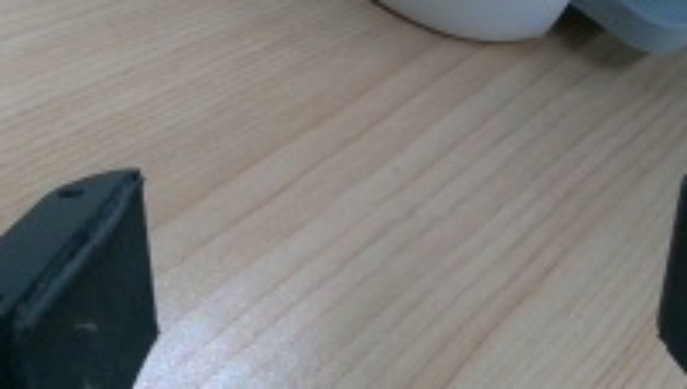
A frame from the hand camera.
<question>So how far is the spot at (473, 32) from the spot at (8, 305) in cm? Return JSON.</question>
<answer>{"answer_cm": 19.5}</answer>
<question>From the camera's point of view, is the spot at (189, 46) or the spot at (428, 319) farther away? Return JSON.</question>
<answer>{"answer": "spot at (189, 46)"}</answer>
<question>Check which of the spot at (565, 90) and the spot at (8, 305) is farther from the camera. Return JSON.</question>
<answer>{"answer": "spot at (565, 90)"}</answer>
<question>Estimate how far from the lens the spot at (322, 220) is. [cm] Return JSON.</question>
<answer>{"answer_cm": 19.0}</answer>
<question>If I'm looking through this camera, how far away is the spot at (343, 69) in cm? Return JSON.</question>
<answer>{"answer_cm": 22.5}</answer>
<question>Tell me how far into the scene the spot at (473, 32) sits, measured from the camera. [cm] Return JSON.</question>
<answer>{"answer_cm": 23.9}</answer>
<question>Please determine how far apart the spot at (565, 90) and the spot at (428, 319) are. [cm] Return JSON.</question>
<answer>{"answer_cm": 10.2}</answer>
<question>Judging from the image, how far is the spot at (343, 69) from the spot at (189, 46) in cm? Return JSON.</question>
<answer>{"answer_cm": 4.5}</answer>
